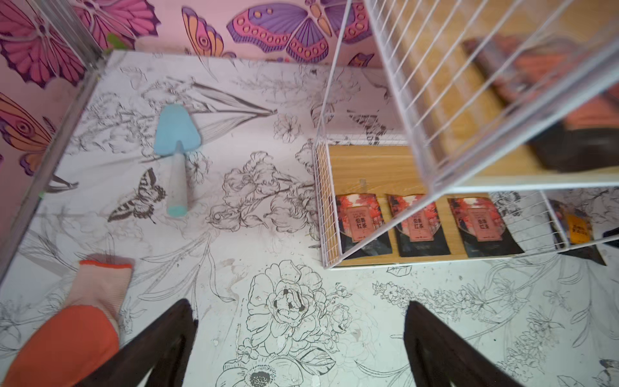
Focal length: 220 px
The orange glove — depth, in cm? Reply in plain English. The camera is 24.9 cm from the orange glove.
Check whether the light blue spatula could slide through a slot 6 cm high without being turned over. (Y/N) Y
